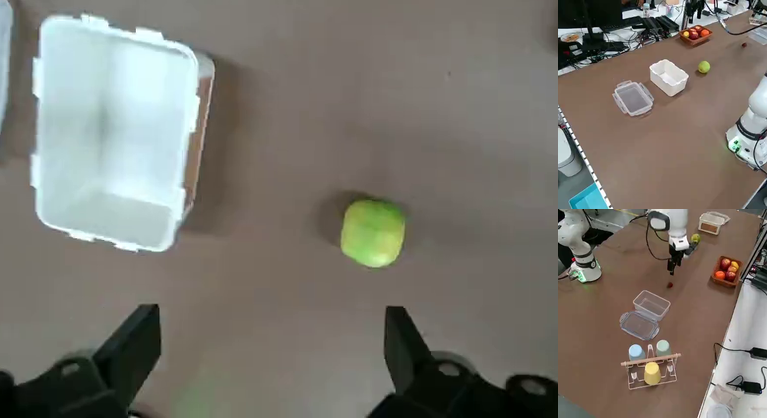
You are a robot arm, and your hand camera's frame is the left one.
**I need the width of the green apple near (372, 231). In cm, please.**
It measures about 7.5 centimetres.

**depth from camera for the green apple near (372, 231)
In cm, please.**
Estimated at 44.0 centimetres.

